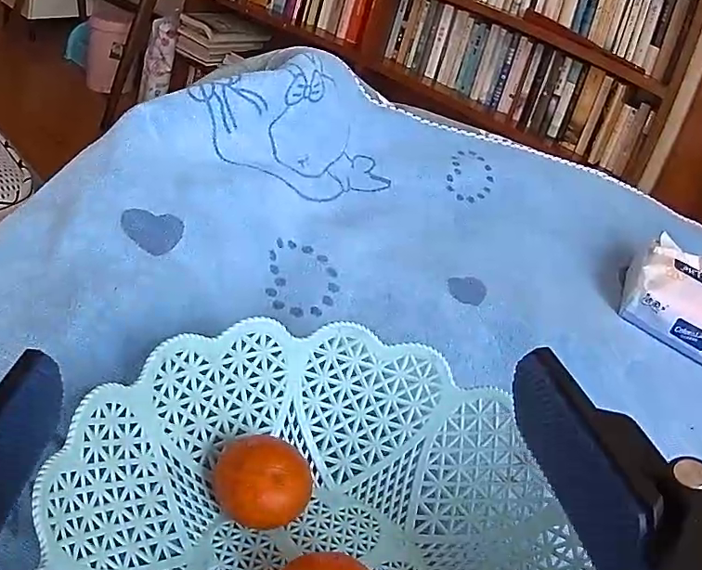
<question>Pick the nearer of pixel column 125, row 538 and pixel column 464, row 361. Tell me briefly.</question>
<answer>Looks like pixel column 125, row 538.</answer>
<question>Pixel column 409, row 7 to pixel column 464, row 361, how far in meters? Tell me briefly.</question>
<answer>Roughly 1.38 m in a straight line.</answer>
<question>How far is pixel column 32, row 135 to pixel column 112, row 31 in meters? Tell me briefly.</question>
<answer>Best guess: 0.67 m.</answer>
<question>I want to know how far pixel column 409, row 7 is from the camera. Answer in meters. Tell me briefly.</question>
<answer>Maybe 1.46 m.</answer>
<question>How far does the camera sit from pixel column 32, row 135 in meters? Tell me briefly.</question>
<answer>Maybe 1.80 m.</answer>
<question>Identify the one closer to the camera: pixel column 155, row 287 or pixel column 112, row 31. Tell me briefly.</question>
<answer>Going with pixel column 155, row 287.</answer>
